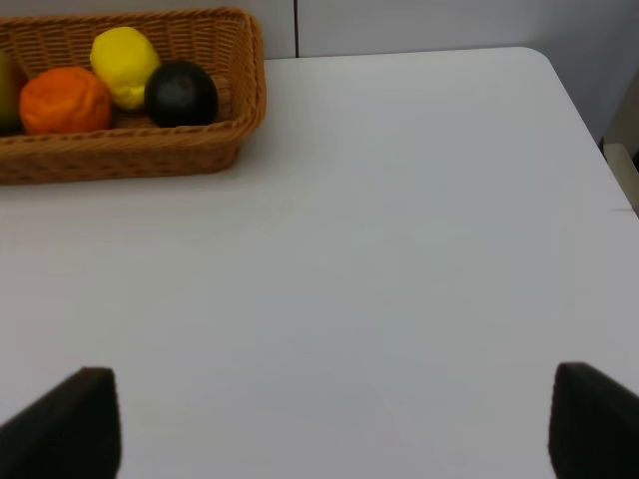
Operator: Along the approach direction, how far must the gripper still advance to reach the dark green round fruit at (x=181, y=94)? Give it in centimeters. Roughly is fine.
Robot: The dark green round fruit at (x=181, y=94) is 42 cm ahead.
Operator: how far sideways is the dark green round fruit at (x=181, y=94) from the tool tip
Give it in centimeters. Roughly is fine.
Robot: Best guess: 12 cm to the left.
